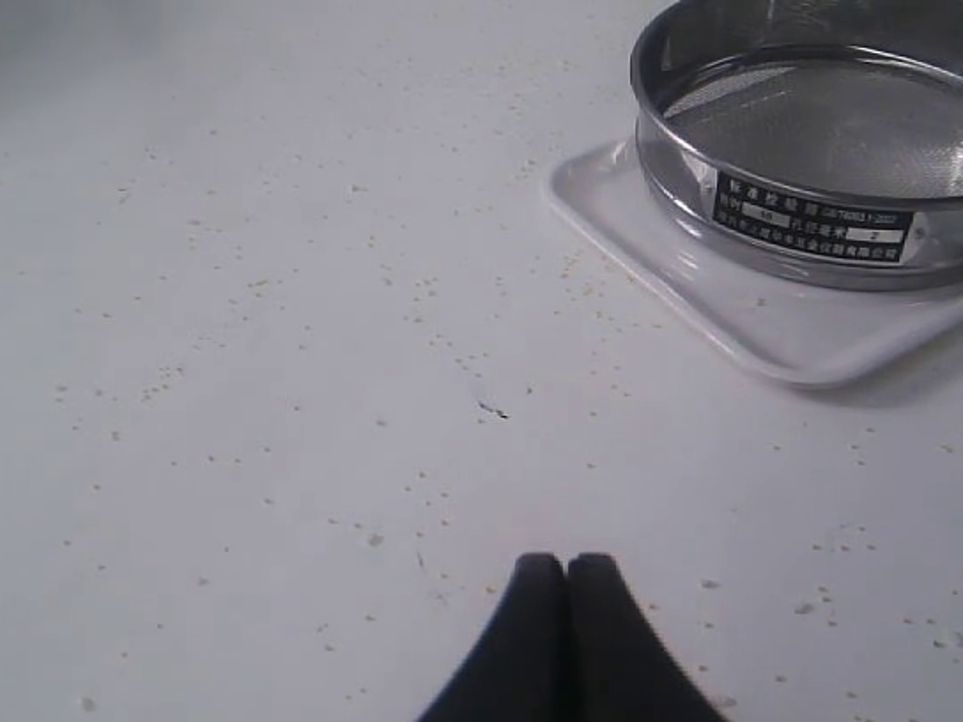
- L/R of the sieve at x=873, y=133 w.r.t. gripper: right
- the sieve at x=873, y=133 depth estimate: 429 mm
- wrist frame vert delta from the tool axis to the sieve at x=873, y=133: up: 37 mm
